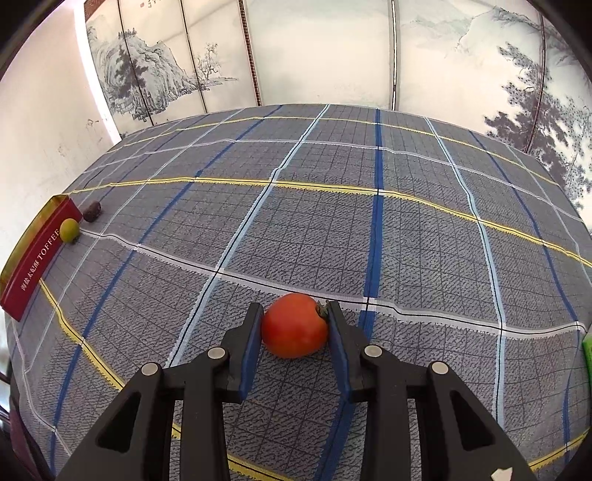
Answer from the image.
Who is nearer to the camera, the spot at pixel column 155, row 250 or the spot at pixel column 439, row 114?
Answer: The spot at pixel column 155, row 250
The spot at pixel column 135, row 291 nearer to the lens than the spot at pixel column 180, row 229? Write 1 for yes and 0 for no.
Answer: 1
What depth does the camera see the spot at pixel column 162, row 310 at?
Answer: 13.9 cm
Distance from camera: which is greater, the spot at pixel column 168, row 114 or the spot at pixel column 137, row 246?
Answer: The spot at pixel column 168, row 114
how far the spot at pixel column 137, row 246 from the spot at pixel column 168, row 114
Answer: 137.1 cm
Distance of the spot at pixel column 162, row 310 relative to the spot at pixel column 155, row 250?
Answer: 6.7 cm
